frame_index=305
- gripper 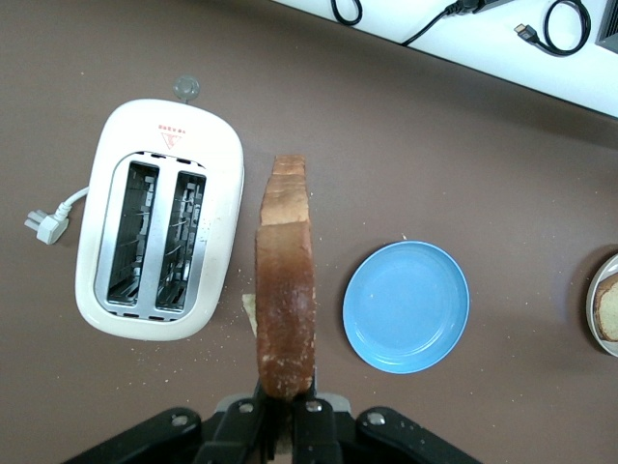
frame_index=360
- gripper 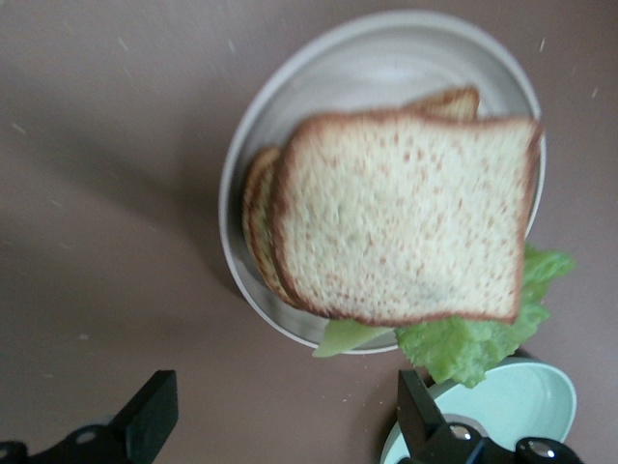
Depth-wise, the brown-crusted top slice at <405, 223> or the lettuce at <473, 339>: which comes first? brown-crusted top slice
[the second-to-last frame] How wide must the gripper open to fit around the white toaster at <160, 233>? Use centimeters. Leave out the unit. 12.9
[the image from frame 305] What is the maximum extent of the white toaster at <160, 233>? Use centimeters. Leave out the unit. 21.5
